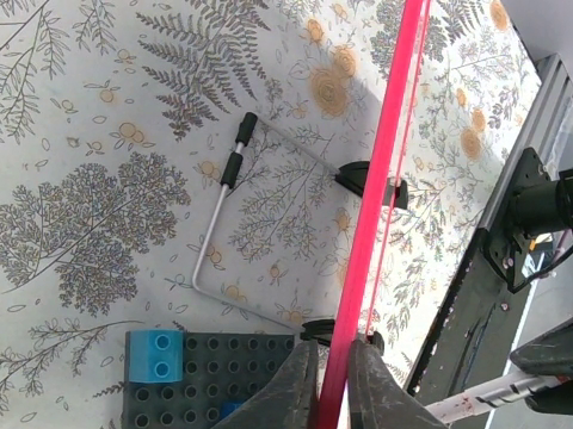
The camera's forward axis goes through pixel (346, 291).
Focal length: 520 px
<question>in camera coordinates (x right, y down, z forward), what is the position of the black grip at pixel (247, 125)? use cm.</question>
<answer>-7.6, -12.9, 39.7</answer>
